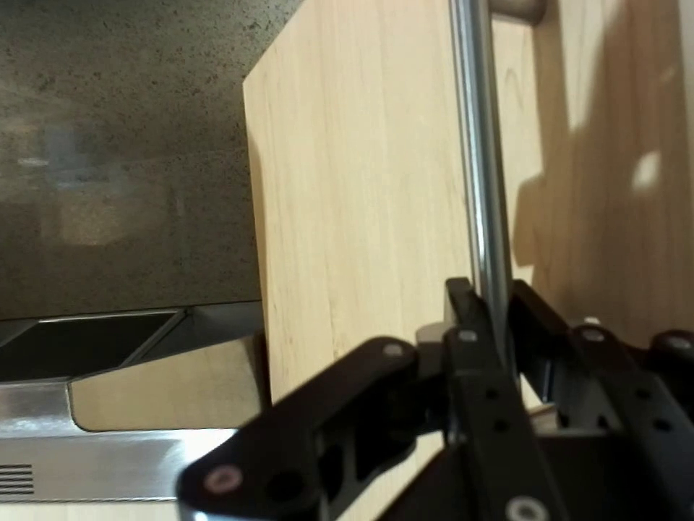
Is the spot at x=308, y=449 farther from the camera than the bar handle at x=480, y=145? nope
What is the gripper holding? A shiny metal bar handle.
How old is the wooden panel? The photo can't show how old the wooden panel is.
From the camera's point of view, is the spot at x=105, y=414 or the spot at x=283, y=320 farther away? the spot at x=283, y=320
What distance separates the spot at x=243, y=141 from the camera? (in cm) 79.8 centimeters
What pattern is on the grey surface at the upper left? It is speckled with small dark spots.
